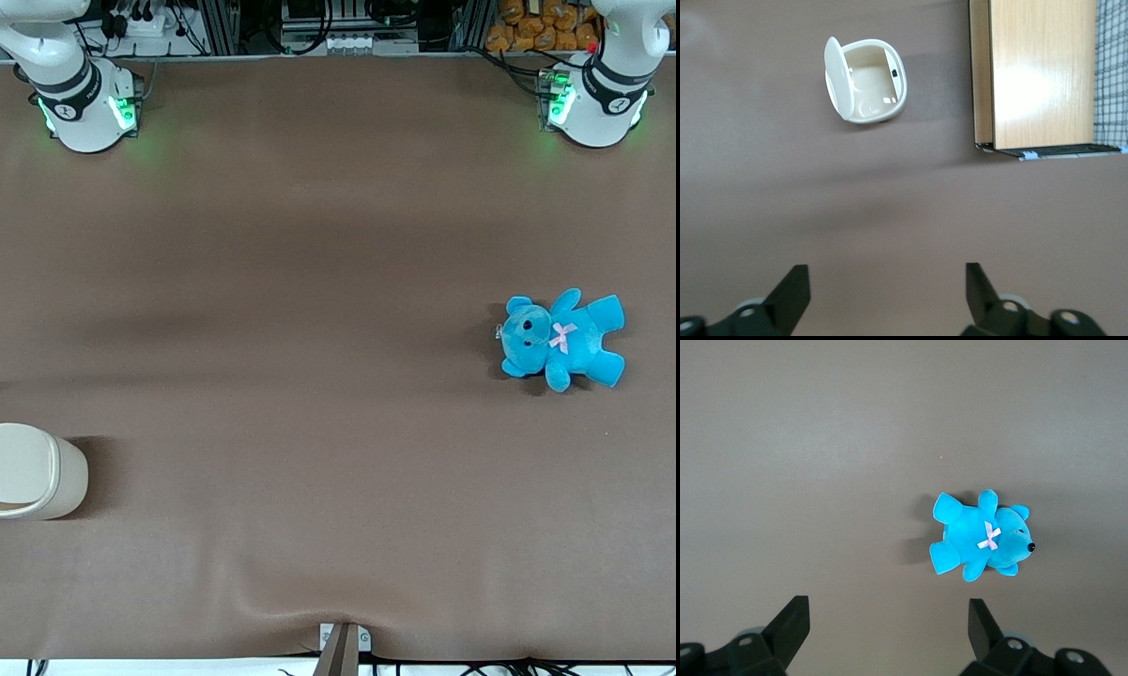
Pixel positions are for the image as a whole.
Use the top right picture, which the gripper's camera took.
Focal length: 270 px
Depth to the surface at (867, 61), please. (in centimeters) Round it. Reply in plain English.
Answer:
Along the camera's viewing axis, the surface at (867, 61) is 53 centimeters out.
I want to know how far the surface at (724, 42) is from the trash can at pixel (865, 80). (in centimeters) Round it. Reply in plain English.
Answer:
Straight-line distance, the surface at (724, 42) to the trash can at pixel (865, 80): 32 centimeters.
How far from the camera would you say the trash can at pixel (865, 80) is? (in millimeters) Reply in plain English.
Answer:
The range from the camera to the trash can at pixel (865, 80) is 572 millimeters.
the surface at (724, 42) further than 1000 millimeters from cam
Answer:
No
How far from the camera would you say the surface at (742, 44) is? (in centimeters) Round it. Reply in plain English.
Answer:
The surface at (742, 44) lies at roughly 58 centimeters from the camera.
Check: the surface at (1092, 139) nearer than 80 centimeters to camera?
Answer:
Yes
